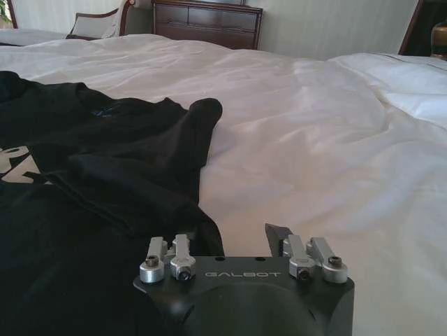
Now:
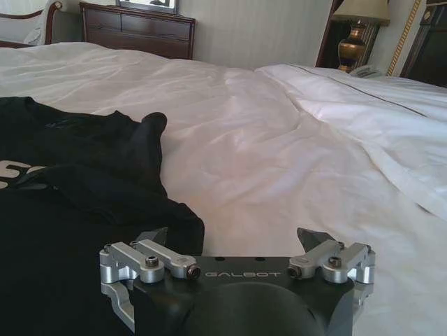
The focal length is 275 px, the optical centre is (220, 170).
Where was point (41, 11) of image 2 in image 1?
[117, 9]
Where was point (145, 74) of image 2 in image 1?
[207, 63]
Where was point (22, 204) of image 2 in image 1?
[36, 210]
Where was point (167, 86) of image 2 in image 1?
[229, 75]
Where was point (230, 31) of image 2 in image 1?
[299, 20]
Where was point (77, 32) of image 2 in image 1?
[148, 27]
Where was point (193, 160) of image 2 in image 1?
[254, 163]
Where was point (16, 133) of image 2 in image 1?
[60, 121]
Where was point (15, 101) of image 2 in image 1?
[67, 87]
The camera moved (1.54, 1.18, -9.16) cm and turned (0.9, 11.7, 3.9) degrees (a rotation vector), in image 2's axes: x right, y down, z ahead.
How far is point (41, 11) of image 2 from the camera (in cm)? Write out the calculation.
In image 1: (117, 9)
Lens distortion: small
Corrected for the turn = (117, 9) rotated by (-0.9, -11.7, -3.9) degrees = (36, 7)
Parallax in x = 36 - 41 = -5 px, too small to triangulate
Depth ≈ 310.9 cm
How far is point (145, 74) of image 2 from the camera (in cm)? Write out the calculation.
In image 1: (207, 63)
Lens distortion: small
Corrected for the turn = (207, 63) rotated by (-0.9, -11.7, -3.9) degrees = (142, 68)
Parallax in y = 68 - 74 = -6 px, too small to triangulate
Depth ≈ 98.3 cm
